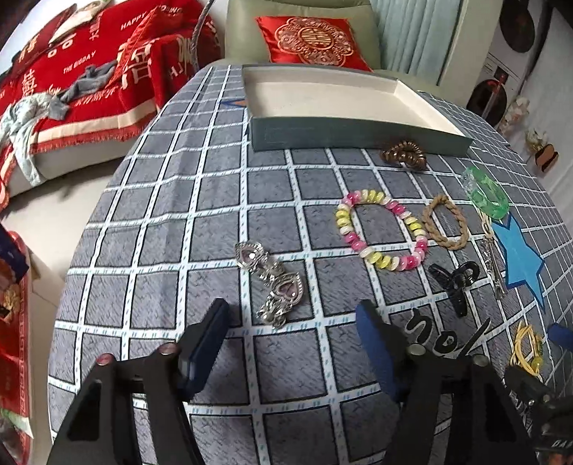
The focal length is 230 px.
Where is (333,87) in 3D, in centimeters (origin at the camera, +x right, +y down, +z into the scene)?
(7.6, -24.0, 32.8)

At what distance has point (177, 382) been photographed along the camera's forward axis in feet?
0.198

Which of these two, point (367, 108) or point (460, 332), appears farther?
point (367, 108)

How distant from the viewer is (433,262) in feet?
0.481

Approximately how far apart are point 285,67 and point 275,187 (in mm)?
264

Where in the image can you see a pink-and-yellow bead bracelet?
[381, 229]

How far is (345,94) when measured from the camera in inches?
12.13

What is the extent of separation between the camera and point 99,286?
119 millimetres

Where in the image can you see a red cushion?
(308,40)

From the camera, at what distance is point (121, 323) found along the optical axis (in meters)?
0.110

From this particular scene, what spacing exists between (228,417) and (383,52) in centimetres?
152.3

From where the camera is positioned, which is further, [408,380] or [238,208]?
[238,208]

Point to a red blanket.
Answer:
(57, 60)

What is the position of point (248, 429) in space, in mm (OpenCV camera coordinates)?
(-20, 97, 84)

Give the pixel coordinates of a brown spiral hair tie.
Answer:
(404, 153)

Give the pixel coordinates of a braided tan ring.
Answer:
[446, 221]

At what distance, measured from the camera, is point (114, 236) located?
0.472 feet

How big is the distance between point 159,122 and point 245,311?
0.249 meters

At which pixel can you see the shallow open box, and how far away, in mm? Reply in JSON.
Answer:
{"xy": [350, 134], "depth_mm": 203}

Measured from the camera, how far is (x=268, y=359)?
10.7 cm

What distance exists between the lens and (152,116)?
0.689 metres

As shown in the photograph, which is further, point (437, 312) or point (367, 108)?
point (367, 108)

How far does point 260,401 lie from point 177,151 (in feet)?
0.722
